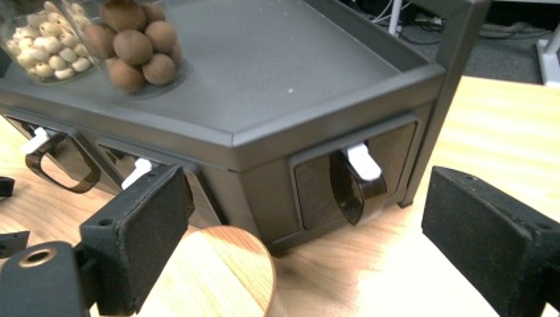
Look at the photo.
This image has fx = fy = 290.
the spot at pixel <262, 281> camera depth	0.14 meters.
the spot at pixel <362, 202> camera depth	0.16 meters.
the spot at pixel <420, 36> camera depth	1.65 meters.
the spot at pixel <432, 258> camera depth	0.22 meters.
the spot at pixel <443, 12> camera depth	0.14 meters.
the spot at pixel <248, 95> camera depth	0.19 meters.
